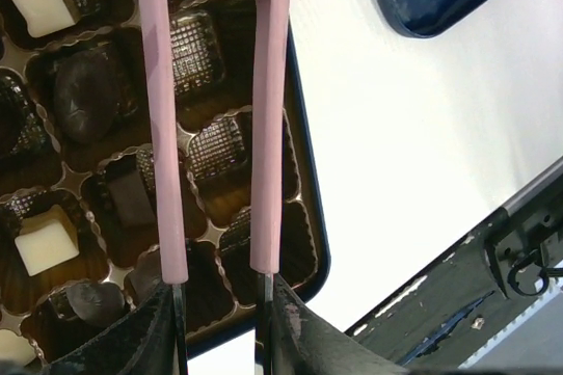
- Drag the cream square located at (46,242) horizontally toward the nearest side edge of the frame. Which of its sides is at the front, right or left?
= left
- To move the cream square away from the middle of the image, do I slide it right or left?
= left
